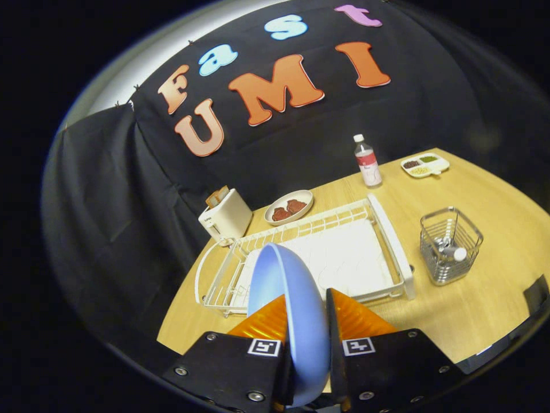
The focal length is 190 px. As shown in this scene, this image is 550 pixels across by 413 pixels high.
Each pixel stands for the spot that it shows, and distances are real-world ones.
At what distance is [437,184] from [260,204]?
2.651 feet

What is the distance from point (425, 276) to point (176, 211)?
114.6 centimetres

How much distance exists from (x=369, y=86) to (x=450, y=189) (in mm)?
550

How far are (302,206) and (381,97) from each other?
0.614 m

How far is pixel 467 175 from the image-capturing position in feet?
1.103

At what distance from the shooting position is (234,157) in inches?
34.19

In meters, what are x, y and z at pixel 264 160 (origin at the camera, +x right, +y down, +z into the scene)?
(-0.052, -0.242, 0.841)

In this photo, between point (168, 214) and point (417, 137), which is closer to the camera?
point (417, 137)

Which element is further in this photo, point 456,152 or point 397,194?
point 456,152

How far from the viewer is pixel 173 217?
3.207 ft

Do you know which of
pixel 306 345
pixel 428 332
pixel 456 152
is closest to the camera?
pixel 306 345

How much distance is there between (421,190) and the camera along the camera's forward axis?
42.4 cm

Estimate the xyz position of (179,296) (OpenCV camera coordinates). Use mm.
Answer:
(-397, 386, 588)

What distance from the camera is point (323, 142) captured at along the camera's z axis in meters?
0.726

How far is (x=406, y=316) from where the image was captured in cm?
19.2

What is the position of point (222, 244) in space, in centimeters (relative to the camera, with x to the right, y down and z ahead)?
(-21.5, 17.0, 72.0)

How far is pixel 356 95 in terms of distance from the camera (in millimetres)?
574

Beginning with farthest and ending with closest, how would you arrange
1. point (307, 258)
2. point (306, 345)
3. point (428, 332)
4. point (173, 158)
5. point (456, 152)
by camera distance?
point (173, 158) > point (456, 152) > point (307, 258) > point (428, 332) > point (306, 345)

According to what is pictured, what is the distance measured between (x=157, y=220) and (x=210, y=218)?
20.59 inches

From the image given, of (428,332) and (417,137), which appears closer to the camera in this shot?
(428,332)

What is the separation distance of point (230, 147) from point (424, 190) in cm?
82.0

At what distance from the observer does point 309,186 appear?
859 millimetres

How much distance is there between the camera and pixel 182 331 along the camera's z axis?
1.321 feet
